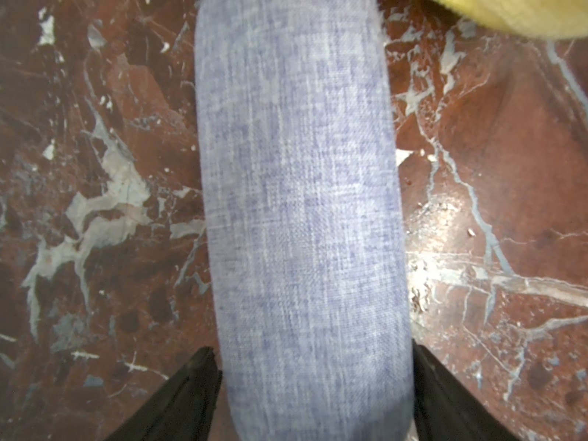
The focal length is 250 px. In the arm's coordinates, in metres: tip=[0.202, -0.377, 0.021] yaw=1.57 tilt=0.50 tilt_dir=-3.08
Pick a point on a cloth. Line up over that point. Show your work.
Cloth: pixel (301, 184)
Where the gripper would land: (311, 359)
Error right in the picture ≈ -0.002 m
Error up in the picture ≈ 0.058 m
Picture right, in the arm's axes = (cos(yaw), sin(yaw)) = (cos(1.57), sin(1.57)) = (0.001, 1.000)
Picture up, in the arm's axes = (-sin(yaw), cos(yaw)) = (-1.000, 0.001)
Move = error right × picture right + error up × picture up = -0.002 × (0.001, 1.000) + 0.058 × (-1.000, 0.001) = (-0.058, -0.002) m
New position = tip + move = (0.202, -0.377) + (-0.058, -0.002) = (0.144, -0.379) m
Length of the move = √((-0.058)² + (-0.002)²) = 0.058 m
Lined up to begin with (within 0.02 m)? 0.058 ≥ 0.02, so no
